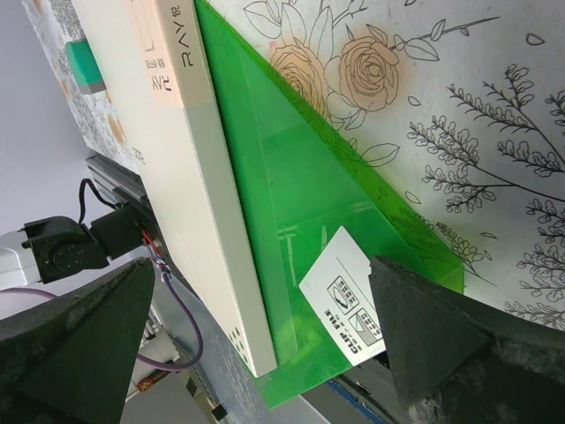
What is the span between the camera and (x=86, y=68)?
1.242 ft

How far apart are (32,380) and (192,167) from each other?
0.177 metres

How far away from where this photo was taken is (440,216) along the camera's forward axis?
0.141 meters

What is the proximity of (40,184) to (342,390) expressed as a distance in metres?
0.705

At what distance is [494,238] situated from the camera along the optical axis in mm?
128

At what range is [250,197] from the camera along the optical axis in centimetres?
23.7

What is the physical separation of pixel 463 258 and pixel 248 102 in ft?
0.404

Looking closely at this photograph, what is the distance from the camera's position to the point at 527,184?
112 millimetres

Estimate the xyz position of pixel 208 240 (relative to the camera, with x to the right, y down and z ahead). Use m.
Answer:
(-0.052, 0.020, 0.268)

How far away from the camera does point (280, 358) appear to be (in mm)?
298

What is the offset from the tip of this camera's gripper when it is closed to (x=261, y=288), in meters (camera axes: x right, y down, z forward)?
(-0.007, 0.035, 0.128)

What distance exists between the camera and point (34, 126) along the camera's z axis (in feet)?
2.260

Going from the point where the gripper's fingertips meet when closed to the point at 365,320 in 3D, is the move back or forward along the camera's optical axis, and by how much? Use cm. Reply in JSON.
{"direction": "forward", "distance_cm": 3.0}

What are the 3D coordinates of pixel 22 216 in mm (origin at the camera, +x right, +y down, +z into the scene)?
(-504, 9, 709)

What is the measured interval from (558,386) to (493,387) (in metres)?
0.016

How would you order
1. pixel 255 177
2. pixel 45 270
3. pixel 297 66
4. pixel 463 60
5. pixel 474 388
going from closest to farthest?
pixel 474 388 < pixel 463 60 < pixel 297 66 < pixel 255 177 < pixel 45 270

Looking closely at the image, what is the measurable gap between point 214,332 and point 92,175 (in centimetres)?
44.2

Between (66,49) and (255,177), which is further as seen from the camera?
(66,49)

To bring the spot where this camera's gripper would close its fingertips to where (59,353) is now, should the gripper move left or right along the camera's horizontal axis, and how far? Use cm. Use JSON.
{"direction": "left", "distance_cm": 3.9}

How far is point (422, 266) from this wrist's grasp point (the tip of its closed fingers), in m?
0.059

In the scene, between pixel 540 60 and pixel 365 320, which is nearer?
pixel 540 60

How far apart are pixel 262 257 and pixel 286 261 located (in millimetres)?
31

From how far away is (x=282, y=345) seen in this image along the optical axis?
0.932 ft

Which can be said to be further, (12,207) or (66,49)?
(12,207)

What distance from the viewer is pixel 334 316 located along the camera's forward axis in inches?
7.90

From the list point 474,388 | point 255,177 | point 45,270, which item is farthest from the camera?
point 45,270

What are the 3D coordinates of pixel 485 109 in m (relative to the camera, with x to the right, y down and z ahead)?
(0.058, -0.029, 0.112)
